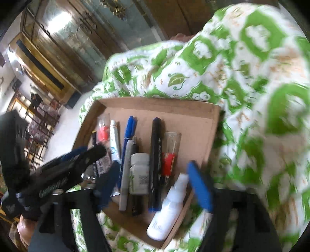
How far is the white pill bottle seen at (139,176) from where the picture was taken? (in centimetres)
Roughly 14.9 cm from the viewpoint.
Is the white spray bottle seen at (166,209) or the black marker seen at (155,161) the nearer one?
The closer one is the white spray bottle.
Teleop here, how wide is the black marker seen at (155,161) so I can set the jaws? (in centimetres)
I'd put it at 1.6 cm.
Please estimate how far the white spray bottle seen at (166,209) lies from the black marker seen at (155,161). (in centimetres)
Looks like 6.4 cm.
